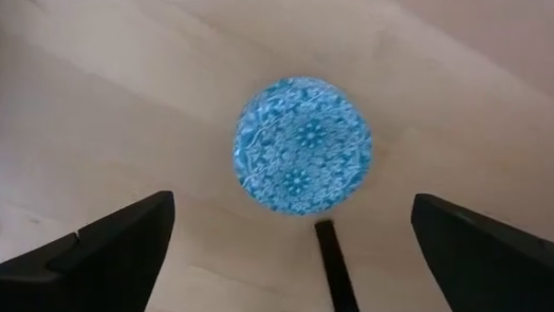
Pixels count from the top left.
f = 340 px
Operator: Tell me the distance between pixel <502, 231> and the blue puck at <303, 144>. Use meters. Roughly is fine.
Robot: 0.08
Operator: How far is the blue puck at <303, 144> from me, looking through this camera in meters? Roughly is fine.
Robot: 0.15
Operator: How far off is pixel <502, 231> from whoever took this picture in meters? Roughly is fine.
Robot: 0.08
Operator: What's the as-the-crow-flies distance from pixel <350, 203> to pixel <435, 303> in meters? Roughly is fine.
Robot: 0.11
